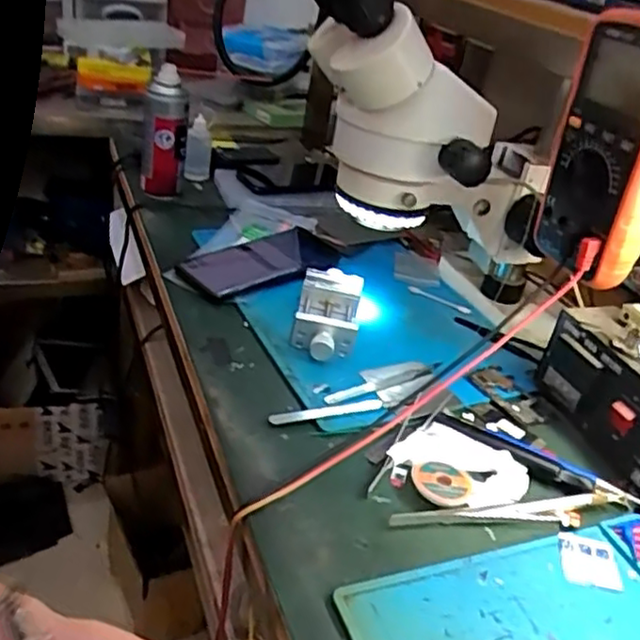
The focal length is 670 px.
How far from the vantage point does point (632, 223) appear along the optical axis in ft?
1.524

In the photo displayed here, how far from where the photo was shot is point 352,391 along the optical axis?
1.826 feet

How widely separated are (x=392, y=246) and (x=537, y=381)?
29.3 cm

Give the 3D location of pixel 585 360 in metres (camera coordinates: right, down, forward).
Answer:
(0.214, 0.032, 0.543)

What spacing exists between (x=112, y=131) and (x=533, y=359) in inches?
26.22

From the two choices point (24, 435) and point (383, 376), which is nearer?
point (383, 376)

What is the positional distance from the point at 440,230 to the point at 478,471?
0.447m

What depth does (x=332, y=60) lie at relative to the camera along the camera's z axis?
0.520 m

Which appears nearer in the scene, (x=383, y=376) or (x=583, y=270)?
(x=583, y=270)

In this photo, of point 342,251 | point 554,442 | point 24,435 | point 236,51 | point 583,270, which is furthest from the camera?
point 24,435

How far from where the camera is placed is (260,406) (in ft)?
1.716

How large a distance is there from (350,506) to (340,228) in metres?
0.416

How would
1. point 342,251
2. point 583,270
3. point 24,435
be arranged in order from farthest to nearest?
point 24,435, point 342,251, point 583,270

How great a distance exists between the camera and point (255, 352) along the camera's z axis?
0.584 m

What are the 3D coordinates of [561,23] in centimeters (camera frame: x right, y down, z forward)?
(20.1, -24.8, 56.2)

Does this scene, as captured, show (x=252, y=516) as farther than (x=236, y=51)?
No

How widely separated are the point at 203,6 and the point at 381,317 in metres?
0.748

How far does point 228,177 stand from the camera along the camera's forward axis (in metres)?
0.883

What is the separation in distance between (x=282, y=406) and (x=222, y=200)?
1.322 feet

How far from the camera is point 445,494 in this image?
469mm

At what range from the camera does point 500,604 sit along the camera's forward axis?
404 millimetres

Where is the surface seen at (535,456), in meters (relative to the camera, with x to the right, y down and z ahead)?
(0.164, 0.104, 0.514)

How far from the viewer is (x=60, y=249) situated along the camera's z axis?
109.7 centimetres
